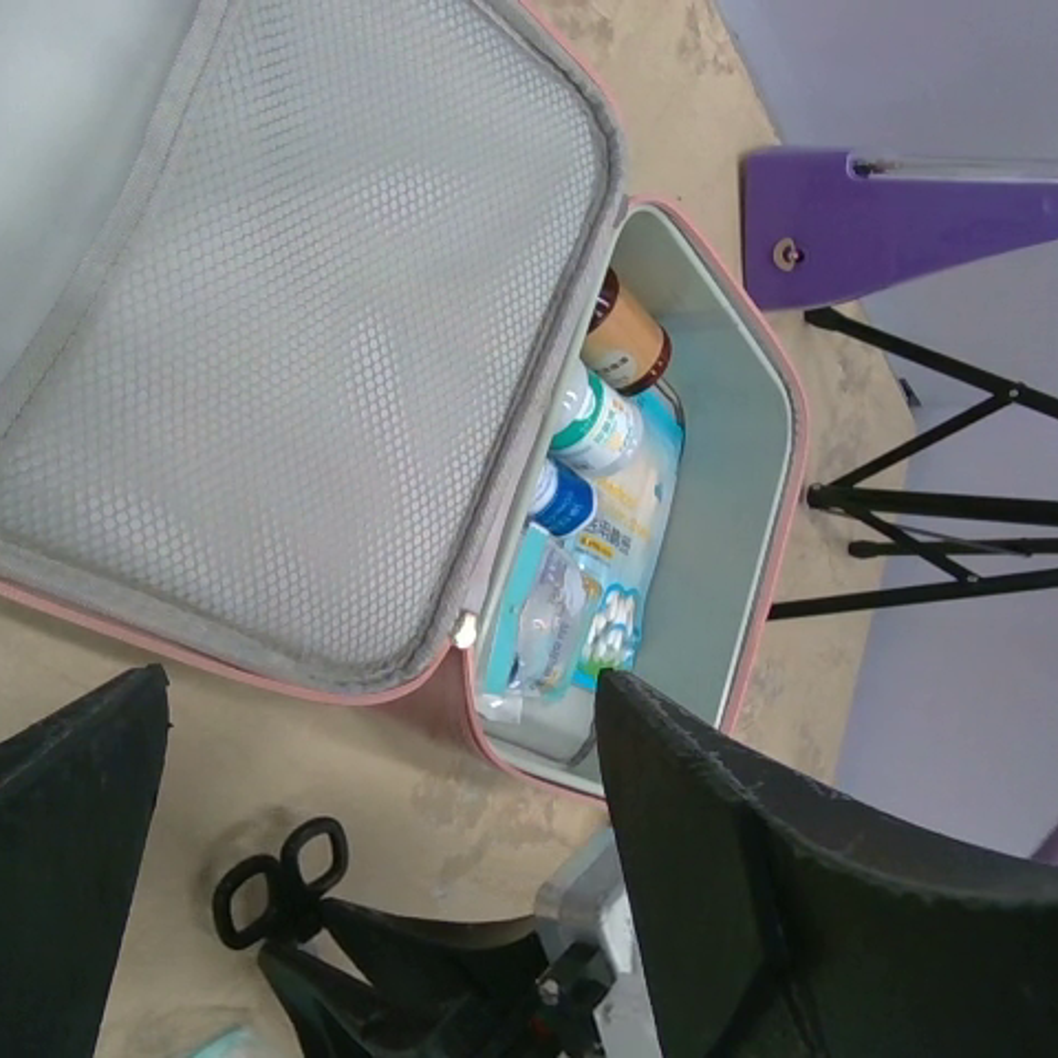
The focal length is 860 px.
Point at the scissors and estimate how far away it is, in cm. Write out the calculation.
Pixel: (287, 915)
Endpoints: (219, 934), (347, 856)
Apparent span = sqrt((347 - 219)^2 + (934 - 856)^2) = 150 px
Real span ≈ 6.0 cm
Depth = focal length * real span / apparent span = 860 * 6.0 / 150 = 34.4 cm
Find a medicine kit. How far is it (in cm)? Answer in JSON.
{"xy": [164, 318], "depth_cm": 24.8}
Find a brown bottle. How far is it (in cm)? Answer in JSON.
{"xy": [624, 347], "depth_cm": 42.2}
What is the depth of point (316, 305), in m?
0.273
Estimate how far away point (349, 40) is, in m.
0.273
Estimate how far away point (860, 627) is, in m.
0.870
